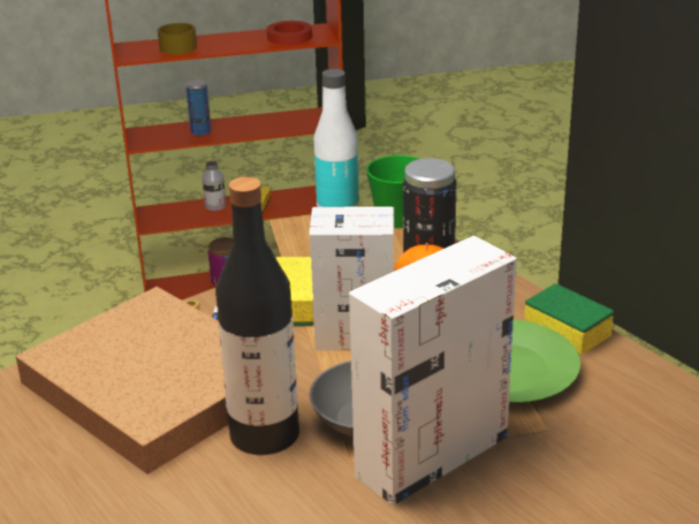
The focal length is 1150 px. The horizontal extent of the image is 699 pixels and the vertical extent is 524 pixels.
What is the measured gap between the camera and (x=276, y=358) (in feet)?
3.820

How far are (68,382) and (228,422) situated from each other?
190 mm

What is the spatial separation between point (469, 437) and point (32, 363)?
502 millimetres

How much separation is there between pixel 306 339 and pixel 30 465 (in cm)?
36.2

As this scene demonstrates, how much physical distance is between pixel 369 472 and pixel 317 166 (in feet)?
1.827

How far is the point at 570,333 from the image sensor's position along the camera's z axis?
1.359m

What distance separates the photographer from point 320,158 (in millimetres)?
1577

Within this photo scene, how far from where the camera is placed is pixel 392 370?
1.061 m

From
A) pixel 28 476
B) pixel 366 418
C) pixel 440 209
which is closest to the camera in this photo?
pixel 366 418

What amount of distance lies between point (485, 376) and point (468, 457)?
0.097m

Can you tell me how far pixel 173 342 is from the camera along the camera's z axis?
1.336 m

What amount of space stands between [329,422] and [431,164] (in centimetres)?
42.7

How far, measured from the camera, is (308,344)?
4.575 feet

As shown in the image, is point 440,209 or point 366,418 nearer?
point 366,418

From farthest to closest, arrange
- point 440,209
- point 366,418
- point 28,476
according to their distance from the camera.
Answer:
point 440,209 > point 28,476 > point 366,418

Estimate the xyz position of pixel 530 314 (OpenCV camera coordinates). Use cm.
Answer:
(22.0, 6.5, 140.0)

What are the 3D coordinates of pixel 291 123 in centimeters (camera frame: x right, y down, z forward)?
(-14.8, -35.5, 296.0)

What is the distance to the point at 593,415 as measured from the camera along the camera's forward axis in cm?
126.2

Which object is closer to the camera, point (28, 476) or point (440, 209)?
point (28, 476)

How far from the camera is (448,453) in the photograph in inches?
46.10

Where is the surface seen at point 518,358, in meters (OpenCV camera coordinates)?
(0.199, 0.114, 1.349)

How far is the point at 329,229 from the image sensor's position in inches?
51.48
